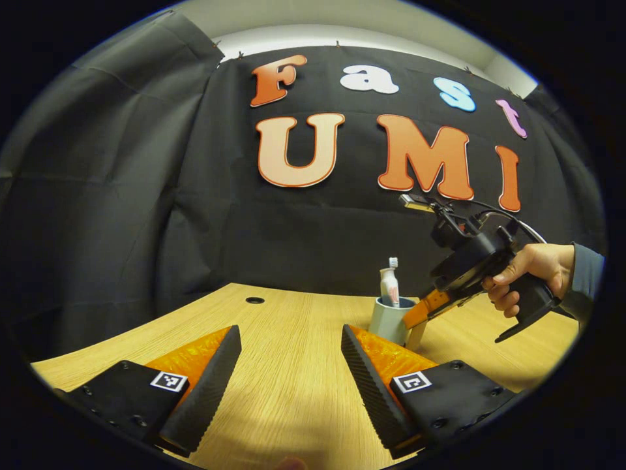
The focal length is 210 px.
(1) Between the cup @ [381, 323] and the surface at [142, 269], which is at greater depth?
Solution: The surface at [142, 269] is further.
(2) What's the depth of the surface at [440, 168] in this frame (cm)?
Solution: Estimated at 63 cm.
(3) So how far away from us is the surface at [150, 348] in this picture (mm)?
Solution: Close to 209 mm.
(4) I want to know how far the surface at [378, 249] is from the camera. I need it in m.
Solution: Depth: 0.69 m.
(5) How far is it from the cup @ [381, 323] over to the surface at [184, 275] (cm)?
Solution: My estimate is 60 cm.
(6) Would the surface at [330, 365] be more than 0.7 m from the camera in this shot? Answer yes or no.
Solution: No.
